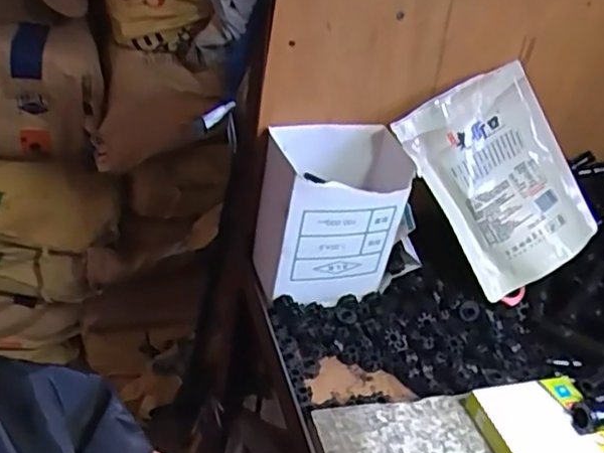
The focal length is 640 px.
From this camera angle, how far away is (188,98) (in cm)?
103.9

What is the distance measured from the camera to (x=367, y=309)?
0.640 meters

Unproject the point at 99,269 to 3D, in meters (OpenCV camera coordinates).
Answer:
(-0.347, 0.073, 1.073)

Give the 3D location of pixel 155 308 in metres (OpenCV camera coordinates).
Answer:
(-0.293, 0.164, 1.264)

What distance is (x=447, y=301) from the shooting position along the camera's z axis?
0.646 m

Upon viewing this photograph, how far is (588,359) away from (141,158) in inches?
27.62

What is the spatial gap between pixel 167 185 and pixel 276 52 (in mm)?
585

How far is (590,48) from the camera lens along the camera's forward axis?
26.79 inches

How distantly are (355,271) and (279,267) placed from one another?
8.3 centimetres

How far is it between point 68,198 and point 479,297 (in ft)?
2.359

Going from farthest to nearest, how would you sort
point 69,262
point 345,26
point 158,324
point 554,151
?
1. point 158,324
2. point 69,262
3. point 554,151
4. point 345,26

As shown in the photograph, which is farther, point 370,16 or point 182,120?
point 182,120

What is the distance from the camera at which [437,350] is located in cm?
59.2

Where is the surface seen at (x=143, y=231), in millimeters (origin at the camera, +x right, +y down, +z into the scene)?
(-285, 8, 1137)

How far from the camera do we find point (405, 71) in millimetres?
611

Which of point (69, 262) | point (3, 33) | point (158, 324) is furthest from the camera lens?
point (158, 324)

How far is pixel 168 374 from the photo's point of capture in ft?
4.347

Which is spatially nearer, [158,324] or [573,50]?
[573,50]

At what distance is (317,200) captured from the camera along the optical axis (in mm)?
565

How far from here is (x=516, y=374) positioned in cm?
58.2

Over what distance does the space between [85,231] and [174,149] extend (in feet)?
0.737

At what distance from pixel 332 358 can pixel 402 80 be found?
0.880 feet

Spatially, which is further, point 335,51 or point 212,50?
point 212,50
